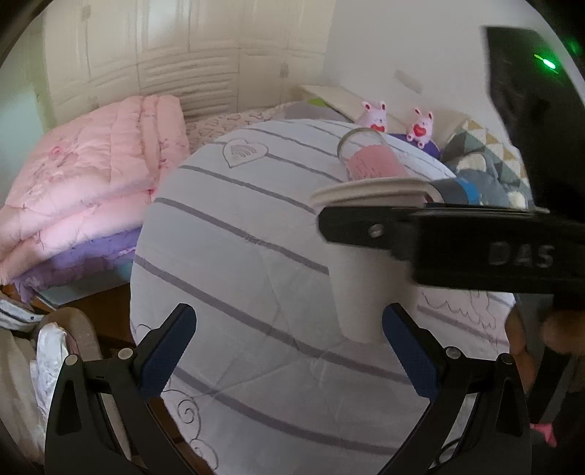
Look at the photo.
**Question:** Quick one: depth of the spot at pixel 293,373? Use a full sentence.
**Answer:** The range from the camera to the spot at pixel 293,373 is 0.132 meters.

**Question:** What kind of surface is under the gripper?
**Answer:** A table with a striped cover

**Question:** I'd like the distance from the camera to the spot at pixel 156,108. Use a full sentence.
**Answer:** The distance from the camera to the spot at pixel 156,108 comes out to 0.860 meters.

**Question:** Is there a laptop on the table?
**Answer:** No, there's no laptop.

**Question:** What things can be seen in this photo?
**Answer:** A black gripper, a white object between its jaws, a table with a striped cover, some pink and grey items, two small pink figures and folded pink bedding are in view.

